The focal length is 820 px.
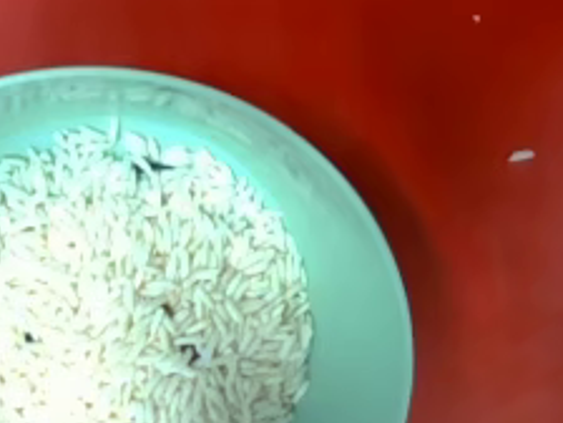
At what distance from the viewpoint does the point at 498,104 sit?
0.20 m

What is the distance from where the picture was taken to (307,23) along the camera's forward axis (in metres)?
0.19

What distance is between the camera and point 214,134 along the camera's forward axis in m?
0.18

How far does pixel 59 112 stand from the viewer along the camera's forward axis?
175mm

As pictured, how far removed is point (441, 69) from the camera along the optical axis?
198 millimetres

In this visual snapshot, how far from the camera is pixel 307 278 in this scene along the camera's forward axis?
192 mm

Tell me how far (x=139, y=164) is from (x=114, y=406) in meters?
0.06

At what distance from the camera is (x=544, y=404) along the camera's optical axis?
0.22m

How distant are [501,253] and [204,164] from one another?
82mm

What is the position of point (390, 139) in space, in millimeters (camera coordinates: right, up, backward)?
(27, 17, -200)

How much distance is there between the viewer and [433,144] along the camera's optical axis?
202 mm

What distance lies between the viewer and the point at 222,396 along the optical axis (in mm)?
191

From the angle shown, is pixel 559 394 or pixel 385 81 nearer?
pixel 385 81

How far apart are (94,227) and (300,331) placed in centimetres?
5.4

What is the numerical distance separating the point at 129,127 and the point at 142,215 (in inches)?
0.77

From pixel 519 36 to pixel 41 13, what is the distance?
111 mm

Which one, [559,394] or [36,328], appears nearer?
[36,328]

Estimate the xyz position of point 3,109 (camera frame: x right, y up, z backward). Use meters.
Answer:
(-0.054, 0.019, -0.160)

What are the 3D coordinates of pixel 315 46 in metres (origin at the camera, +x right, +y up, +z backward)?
(0.008, 0.038, -0.192)

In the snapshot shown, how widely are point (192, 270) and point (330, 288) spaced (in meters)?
0.03
